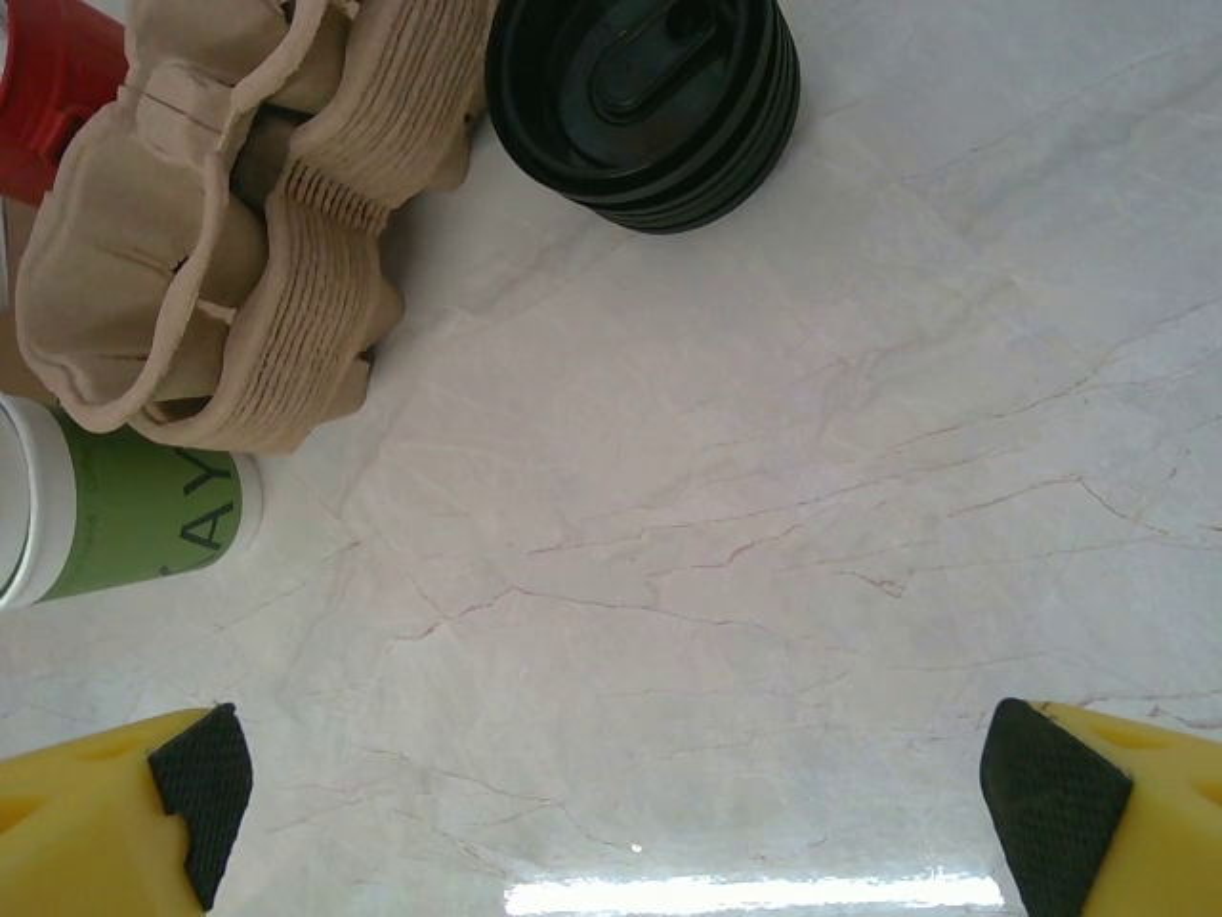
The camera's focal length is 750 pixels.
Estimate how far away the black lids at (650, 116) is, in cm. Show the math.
True size: about 10.0 cm
Edge pixels: (491, 116), (795, 116)
Size in the image = 795 - 491 = 304 px
Depth = focal length * true size / size in the image = 750 * 10.0 / 304 = 24.7 cm
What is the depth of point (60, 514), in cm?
26.8
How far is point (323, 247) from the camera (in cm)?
25.9
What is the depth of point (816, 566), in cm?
25.7
